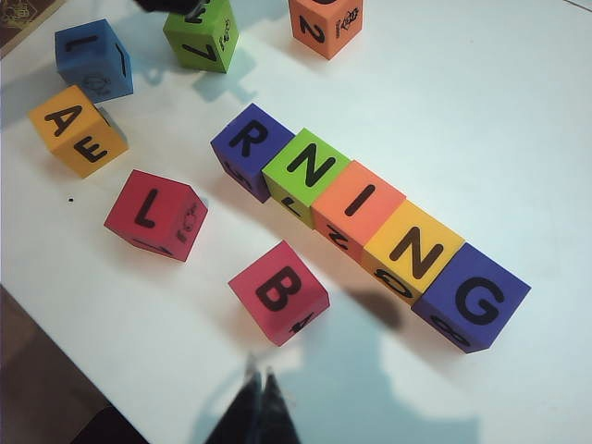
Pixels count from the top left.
teleop check: sideways distance from claw to the row R-N-I-N-G at (370,227)? Reply in plain English.
=> With respect to the gripper tips, the lateral displacement of the row R-N-I-N-G at (370,227) is 5.5 centimeters right.
Distance the end effector must still advance to draw even with the row R-N-I-N-G at (370,227)? Reply in plain English.
=> Measured along the approach axis, the fingertips are short of the row R-N-I-N-G at (370,227) by 19.4 centimeters.
